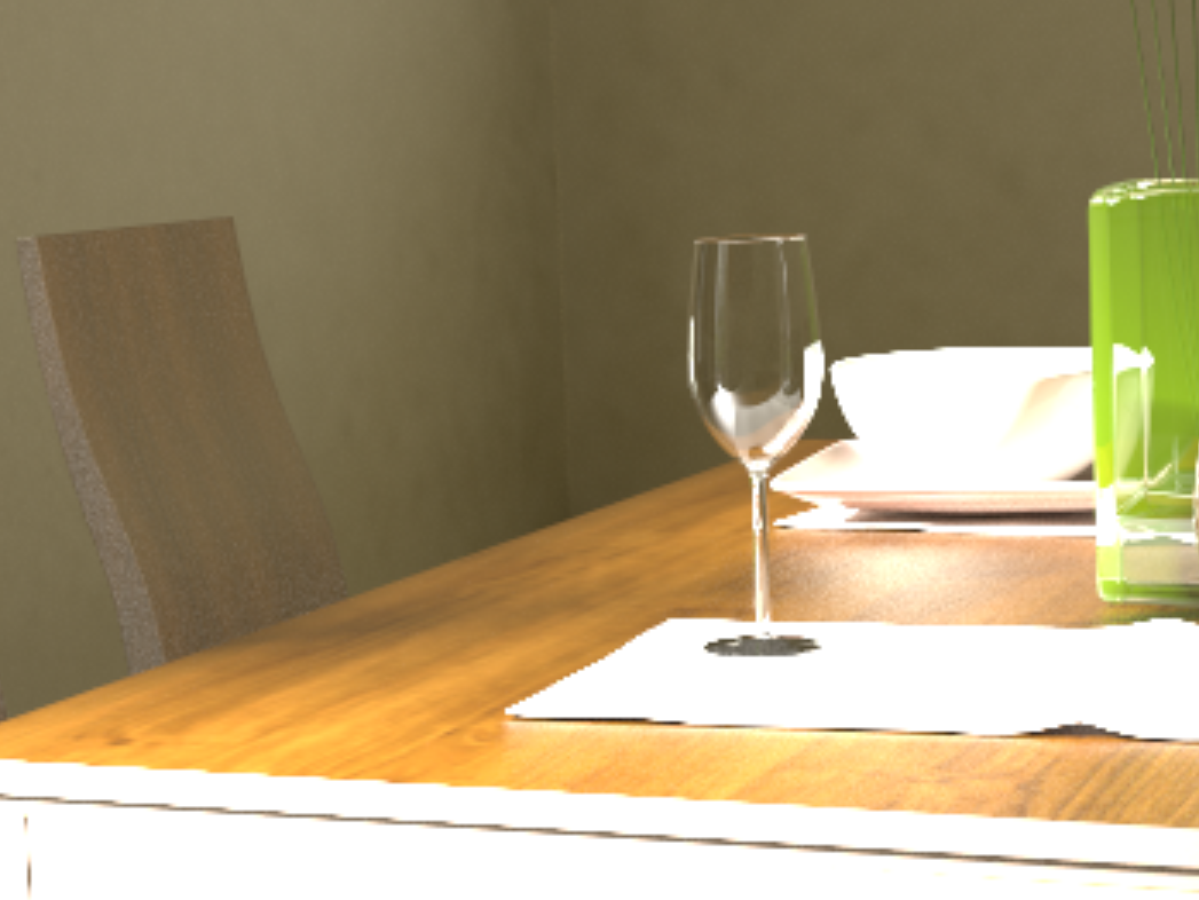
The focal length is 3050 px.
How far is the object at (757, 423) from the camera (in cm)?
170.8
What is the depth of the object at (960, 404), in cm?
227.4
